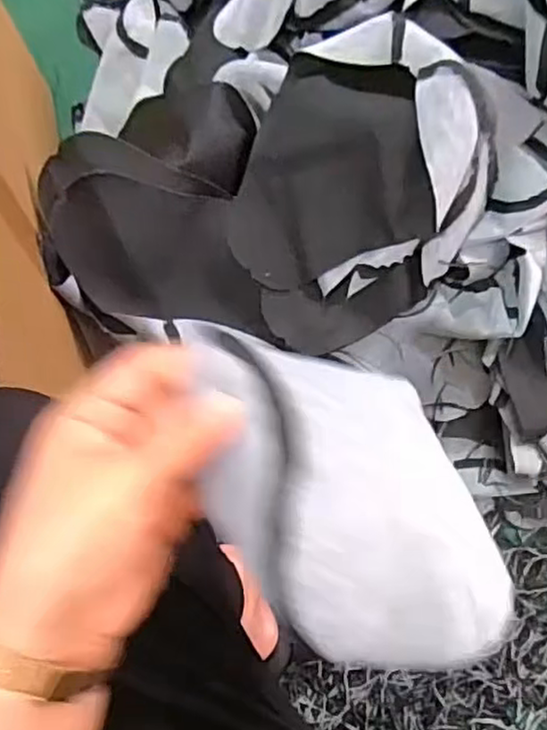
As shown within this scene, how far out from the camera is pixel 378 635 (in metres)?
0.282

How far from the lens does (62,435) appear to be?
27.9 cm

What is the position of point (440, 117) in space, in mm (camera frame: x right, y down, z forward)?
(153, -218, 655)

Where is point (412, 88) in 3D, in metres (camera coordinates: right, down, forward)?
(0.130, -0.245, 0.667)

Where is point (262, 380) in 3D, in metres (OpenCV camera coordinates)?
(-0.004, 0.008, 0.285)

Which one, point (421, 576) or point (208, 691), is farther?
point (208, 691)

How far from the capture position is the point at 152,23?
3.165 ft

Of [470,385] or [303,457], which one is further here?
[470,385]

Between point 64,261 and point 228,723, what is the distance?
0.510 meters

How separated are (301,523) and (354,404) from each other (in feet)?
0.270

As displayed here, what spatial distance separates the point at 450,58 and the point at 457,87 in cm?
2.9

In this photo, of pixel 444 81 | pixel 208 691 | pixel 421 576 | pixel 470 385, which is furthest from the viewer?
pixel 470 385

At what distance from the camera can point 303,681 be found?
27.06 inches

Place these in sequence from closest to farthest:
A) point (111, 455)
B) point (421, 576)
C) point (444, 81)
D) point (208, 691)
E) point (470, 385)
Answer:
point (111, 455)
point (421, 576)
point (208, 691)
point (444, 81)
point (470, 385)

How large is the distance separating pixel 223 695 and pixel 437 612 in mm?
157

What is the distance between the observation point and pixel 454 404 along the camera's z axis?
73.7 centimetres

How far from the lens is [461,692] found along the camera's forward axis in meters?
0.668

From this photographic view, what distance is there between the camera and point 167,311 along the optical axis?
75.3cm

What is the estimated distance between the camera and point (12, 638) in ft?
0.840

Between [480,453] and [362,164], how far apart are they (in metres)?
0.320

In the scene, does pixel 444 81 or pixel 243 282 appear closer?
pixel 444 81

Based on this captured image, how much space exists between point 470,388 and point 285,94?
35.0cm

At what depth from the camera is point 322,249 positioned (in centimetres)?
73.2
